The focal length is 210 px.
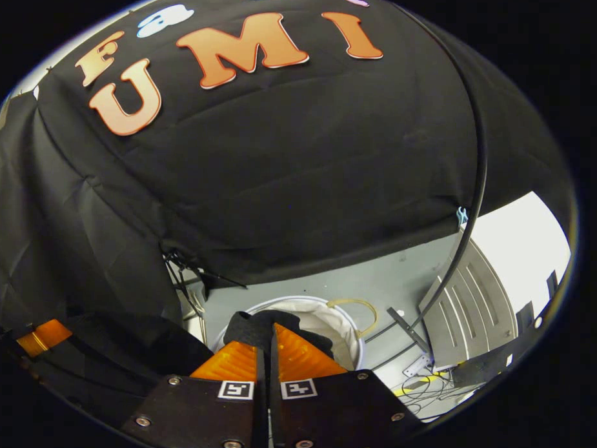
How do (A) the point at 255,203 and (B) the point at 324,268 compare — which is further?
(B) the point at 324,268

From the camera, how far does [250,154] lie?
2.252 feet

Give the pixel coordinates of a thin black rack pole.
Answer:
[478, 186]

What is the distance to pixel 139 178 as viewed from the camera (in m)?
0.67

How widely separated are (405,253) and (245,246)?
993 millimetres

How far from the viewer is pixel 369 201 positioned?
914 mm

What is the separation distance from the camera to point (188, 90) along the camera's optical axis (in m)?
0.48

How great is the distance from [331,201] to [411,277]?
72.5 cm

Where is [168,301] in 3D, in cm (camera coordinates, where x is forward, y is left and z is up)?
(91.6, 71.3, -50.6)

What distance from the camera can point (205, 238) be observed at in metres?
0.92

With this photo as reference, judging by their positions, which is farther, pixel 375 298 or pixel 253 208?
pixel 375 298

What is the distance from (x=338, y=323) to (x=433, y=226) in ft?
3.47

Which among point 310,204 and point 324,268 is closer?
point 310,204

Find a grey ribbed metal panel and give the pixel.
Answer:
(466, 309)

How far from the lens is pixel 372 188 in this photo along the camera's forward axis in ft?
2.85

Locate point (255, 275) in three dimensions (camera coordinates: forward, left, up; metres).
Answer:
(1.180, 0.248, -0.350)

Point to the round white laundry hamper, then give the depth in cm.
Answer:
(344, 345), 44.3 cm

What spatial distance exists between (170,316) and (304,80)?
1.42 m

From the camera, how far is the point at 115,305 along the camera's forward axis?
585 mm

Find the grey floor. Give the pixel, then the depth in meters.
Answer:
(395, 276), 1.090 meters

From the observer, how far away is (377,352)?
73.9 cm
